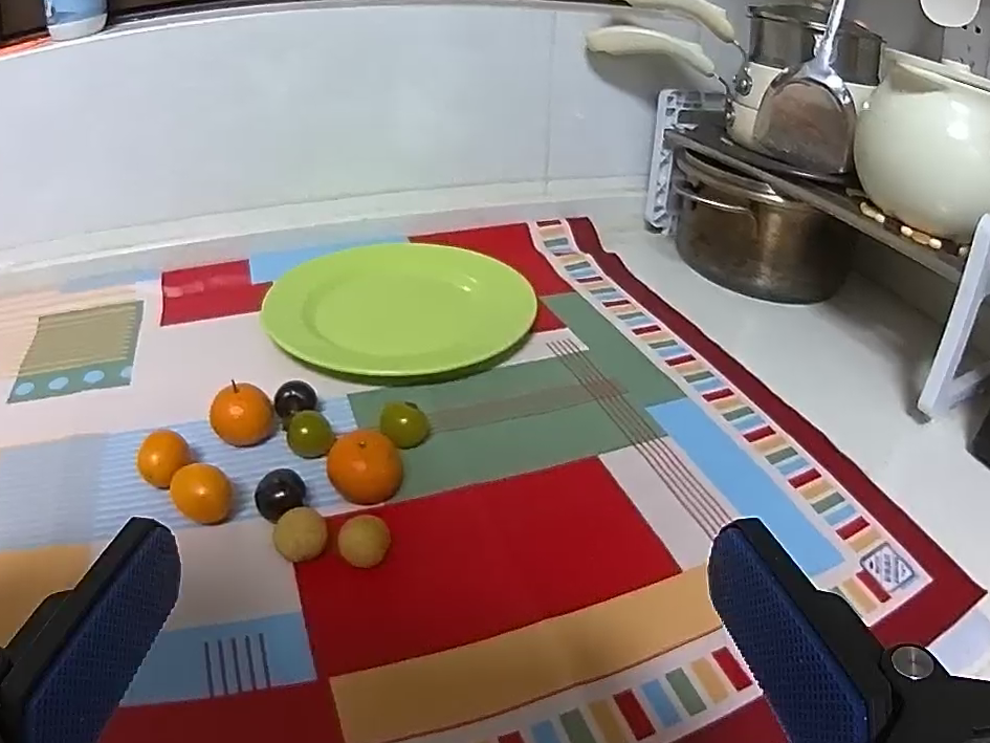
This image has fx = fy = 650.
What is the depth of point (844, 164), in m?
0.468
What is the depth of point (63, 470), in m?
0.354
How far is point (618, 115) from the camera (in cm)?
65.6
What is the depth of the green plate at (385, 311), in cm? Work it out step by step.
Real size: about 21.8 cm
Opposite edges: (261, 311), (536, 311)
Size in pixels = 536 - 261 = 275 px
Depth = focal length * real size / size in pixels = 650 * 21.8 / 275 = 51.5 cm
